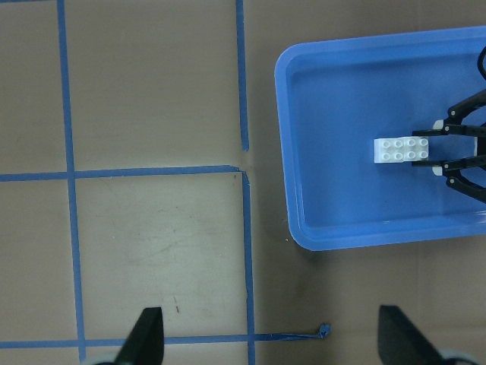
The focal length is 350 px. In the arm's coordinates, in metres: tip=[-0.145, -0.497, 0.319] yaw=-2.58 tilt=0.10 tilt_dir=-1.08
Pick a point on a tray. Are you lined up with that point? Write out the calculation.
Tray: at (348, 93)
Where the gripper would land: (254, 221)
Gap right in the picture ≈ 0.130 m
Gap up in the picture ≈ 0.173 m
Picture right, in the arm's axes = (cos(yaw), sin(yaw)) = (cos(-2.58), sin(-2.58)) = (-0.846, -0.533)
Picture up, in the arm's axes = (-sin(yaw), cos(yaw)) = (0.533, -0.846)
Move = gap right · picture right + gap up · picture up = 0.130 · (-0.846, -0.533) + 0.173 · (0.533, -0.846) = (-0.018, -0.216) m
Target = tip + move = (-0.145, -0.497) + (-0.018, -0.216) = (-0.163, -0.713) m
Length of the move = √((-0.018)² + (-0.216)²) = 0.217 m
Lined up (within 0.02 m)? 0.217 ≥ 0.02, so no
